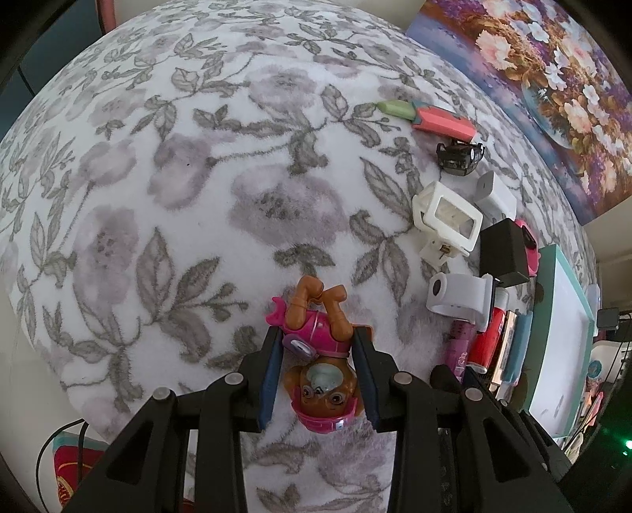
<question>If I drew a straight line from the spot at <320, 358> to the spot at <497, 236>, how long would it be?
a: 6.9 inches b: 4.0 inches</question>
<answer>a</answer>
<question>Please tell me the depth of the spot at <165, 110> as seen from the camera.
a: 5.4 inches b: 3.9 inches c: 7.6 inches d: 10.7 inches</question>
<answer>a</answer>
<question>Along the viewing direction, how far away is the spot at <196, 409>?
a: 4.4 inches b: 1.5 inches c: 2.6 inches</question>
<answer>c</answer>
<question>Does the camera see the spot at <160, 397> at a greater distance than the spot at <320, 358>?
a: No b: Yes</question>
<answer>a</answer>
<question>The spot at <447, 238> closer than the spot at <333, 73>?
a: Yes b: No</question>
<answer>a</answer>
